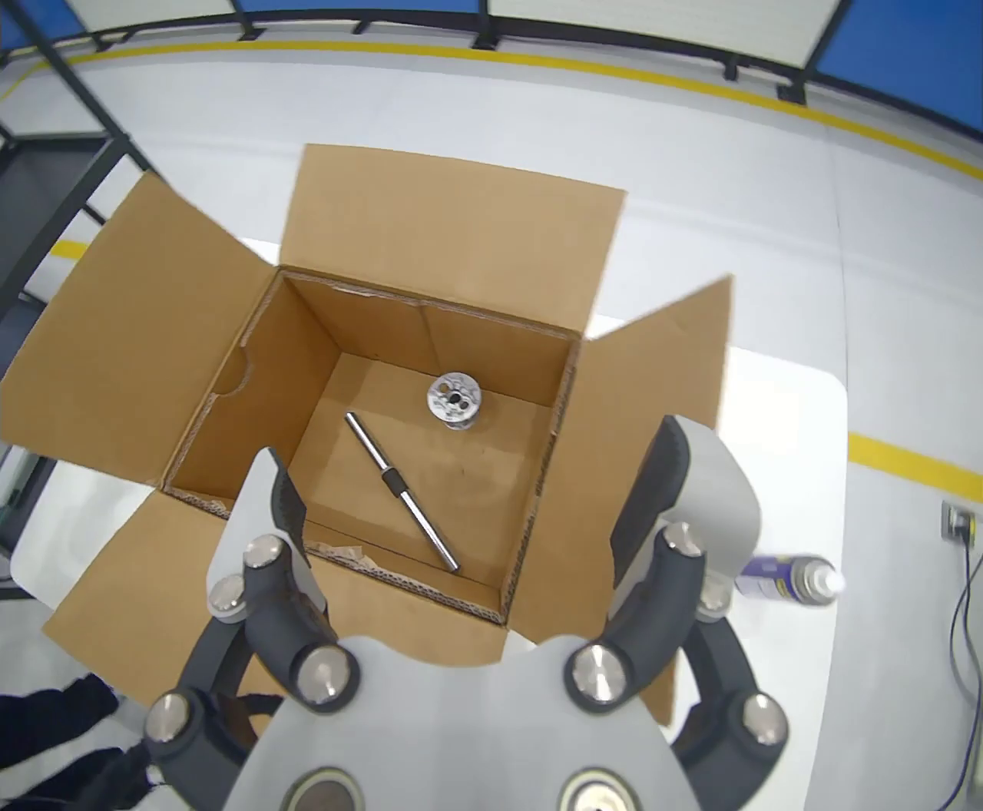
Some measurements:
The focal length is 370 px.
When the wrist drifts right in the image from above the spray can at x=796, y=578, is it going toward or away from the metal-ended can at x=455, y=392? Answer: away from
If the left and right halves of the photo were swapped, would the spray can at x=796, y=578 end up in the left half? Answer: yes
